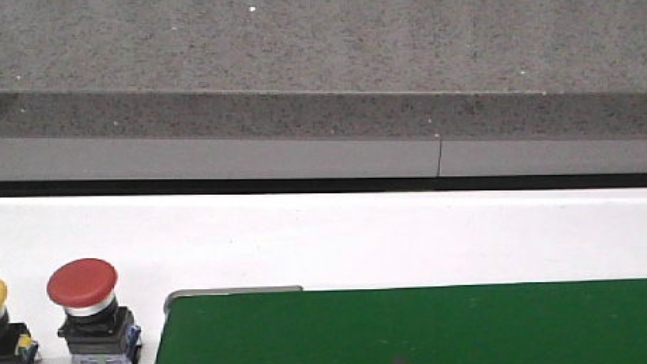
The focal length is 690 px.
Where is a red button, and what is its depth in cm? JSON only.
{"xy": [81, 284], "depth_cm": 40.5}
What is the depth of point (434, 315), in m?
0.40
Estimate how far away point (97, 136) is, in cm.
55.1
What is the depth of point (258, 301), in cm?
40.3
